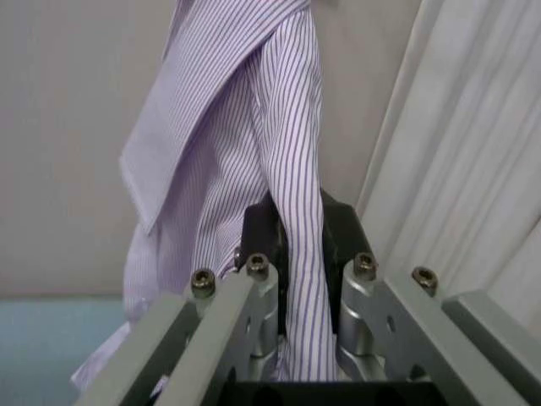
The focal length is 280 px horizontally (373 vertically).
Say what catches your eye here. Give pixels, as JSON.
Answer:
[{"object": "shirt", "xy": [292, 168]}]

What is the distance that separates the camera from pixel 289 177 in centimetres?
11.7
